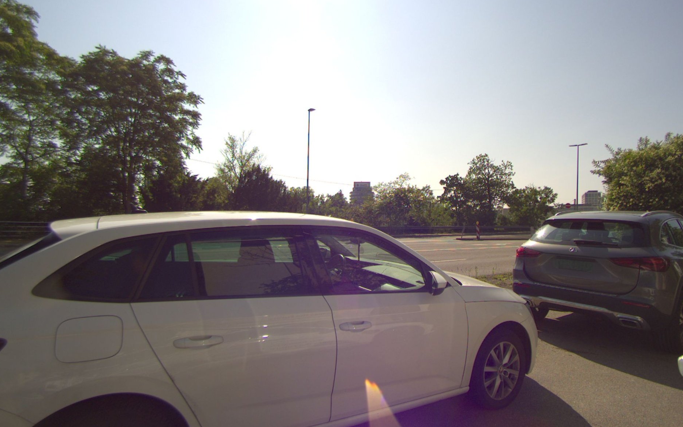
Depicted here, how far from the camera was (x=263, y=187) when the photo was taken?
31950 millimetres

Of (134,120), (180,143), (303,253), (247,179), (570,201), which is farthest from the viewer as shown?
(570,201)

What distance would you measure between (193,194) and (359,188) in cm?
2191

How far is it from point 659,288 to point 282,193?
3172 centimetres

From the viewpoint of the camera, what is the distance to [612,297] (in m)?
3.98

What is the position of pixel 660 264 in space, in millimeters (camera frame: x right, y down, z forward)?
(3530, 549, 3943)

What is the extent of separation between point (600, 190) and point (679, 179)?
2195mm

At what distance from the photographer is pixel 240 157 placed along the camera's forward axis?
30935 mm

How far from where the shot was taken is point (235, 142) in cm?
3200

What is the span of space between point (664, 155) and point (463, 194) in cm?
3481

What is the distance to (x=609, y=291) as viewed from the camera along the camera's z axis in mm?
4082

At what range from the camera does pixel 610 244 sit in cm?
411

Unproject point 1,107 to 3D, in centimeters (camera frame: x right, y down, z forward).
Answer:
(-2335, -698, 2513)

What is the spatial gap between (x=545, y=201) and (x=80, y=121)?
6049 cm

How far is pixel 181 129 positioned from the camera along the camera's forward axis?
2600 cm

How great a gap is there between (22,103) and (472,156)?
158 ft

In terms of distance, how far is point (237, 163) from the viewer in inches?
1292

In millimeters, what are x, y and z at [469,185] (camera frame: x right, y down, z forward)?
(16345, -3484, 46000)

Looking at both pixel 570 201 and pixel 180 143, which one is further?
pixel 570 201

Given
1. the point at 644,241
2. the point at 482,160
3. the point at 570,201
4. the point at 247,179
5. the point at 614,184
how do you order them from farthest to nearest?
1. the point at 482,160
2. the point at 570,201
3. the point at 247,179
4. the point at 614,184
5. the point at 644,241

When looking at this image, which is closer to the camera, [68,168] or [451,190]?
[68,168]

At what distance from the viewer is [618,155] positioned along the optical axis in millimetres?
11377

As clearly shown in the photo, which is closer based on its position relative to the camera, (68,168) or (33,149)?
(68,168)
